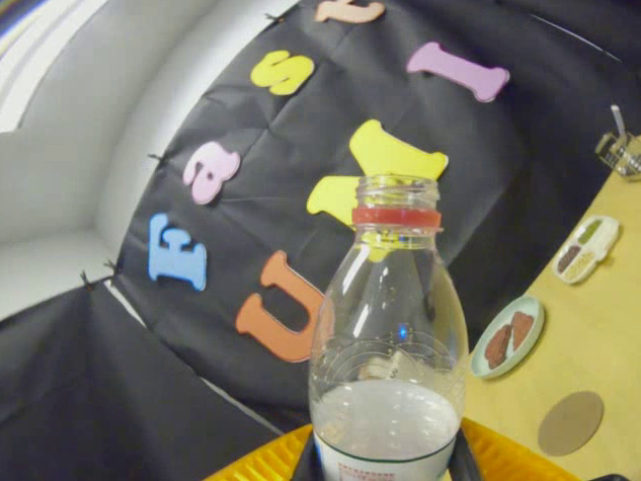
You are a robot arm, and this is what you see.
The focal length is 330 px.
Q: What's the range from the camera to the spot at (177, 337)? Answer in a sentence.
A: Its depth is about 107.9 cm.
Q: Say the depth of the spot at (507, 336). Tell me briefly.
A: 56.9 cm from the camera.
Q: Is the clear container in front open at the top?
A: Yes, it has no cap on it.
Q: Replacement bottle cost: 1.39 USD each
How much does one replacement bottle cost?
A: One replacement bottle costs 1.39 USD.
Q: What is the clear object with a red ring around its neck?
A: It's a plastic bottle.
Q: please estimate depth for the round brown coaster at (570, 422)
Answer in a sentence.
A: That's 23.7 cm.
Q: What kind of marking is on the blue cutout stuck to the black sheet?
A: Letter F shape
